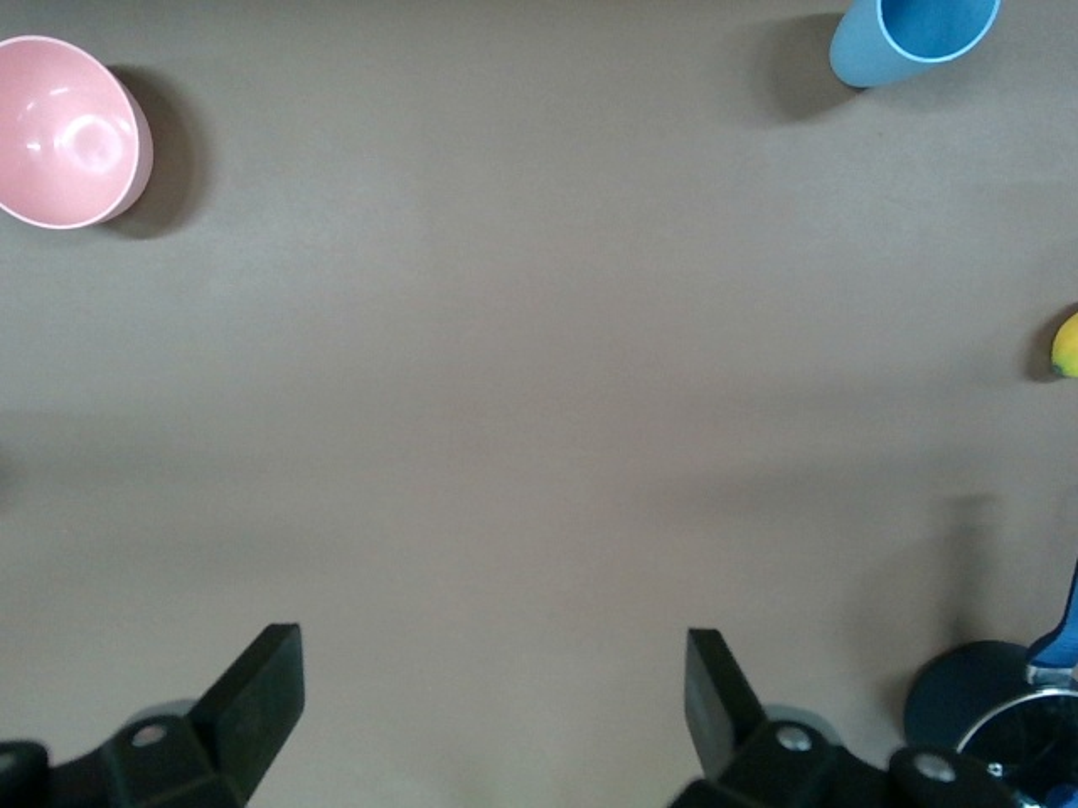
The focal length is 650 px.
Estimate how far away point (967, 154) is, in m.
0.527
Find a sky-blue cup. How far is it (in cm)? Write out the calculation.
Pixel: (888, 41)
Edges: (832, 43), (976, 43)
Span in pixels = 976 - 832 = 144 px
Real span ≈ 9.7 cm
Distance from the camera = focal length * real span / span in pixels = 650 * 9.7 / 144 = 43.8 cm
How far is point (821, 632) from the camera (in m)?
0.619
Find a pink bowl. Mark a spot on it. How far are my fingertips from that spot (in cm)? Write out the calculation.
Where the fingertips would meet: at (500, 644), depth ≈ 16.4 cm
Pink bowl: at (76, 150), depth ≈ 52.6 cm
Forward = object depth - fingertip depth = 52.6 - 16.4 = 36.2 cm
Right of the fingertips ≈ -36.9 cm
Down from the fingertips ≈ -26.9 cm
Straight-line distance = sqrt(forward^2 + right^2 + down^2) = sqrt(36.2^2 + (-36.9)^2 + (-26.9)^2) = 58.3 cm
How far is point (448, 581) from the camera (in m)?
0.613
